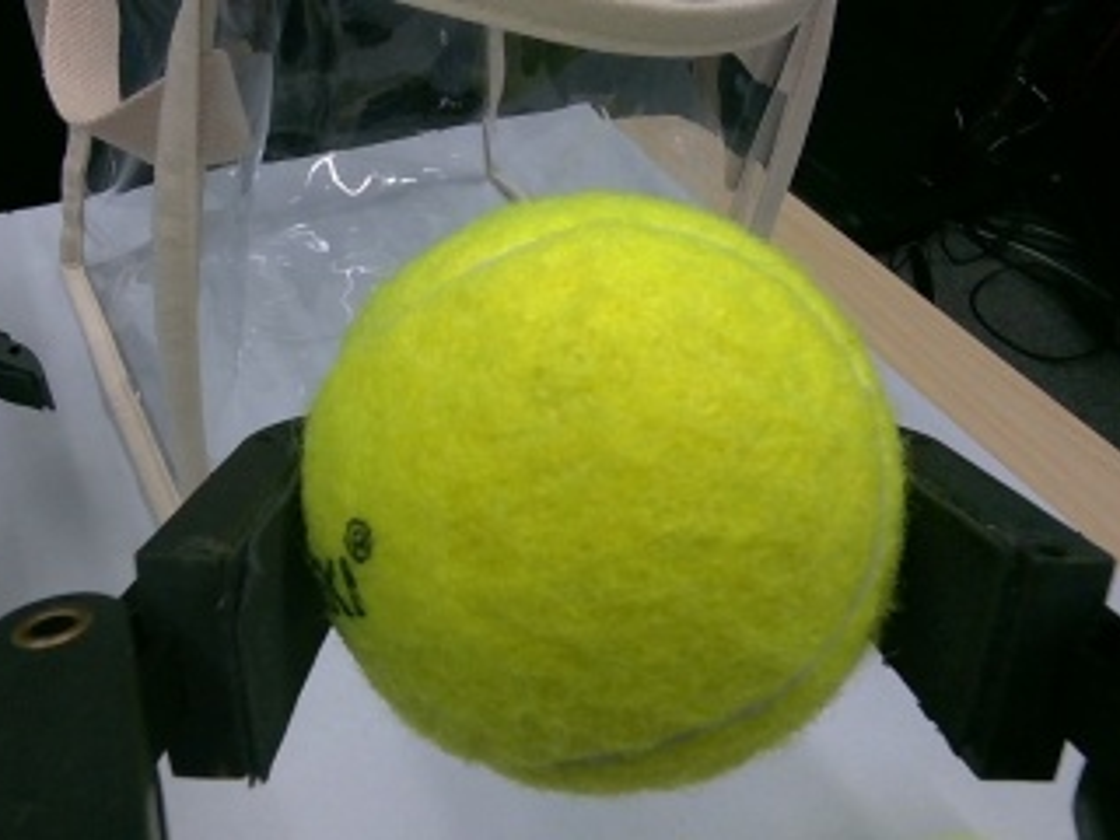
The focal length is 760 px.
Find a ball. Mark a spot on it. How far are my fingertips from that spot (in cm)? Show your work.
Where the fingertips would meet: pixel (580, 463), depth ~ 11.2 cm
Ball: pixel (603, 488), depth ~ 6.3 cm
Ahead = object depth - fingertip depth = 6.3 - 11.2 = -4.9 cm
Right of the fingertips ~ -0.2 cm
Down from the fingertips ~ -0.1 cm
Total distance = sqrt(ahead**2 + right**2 + down**2) = sqrt((-4.9)**2 + (-0.2)**2 + (-0.1)**2) = 4.9 cm
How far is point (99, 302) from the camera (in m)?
0.359
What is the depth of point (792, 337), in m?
0.068
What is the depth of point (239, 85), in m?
0.190
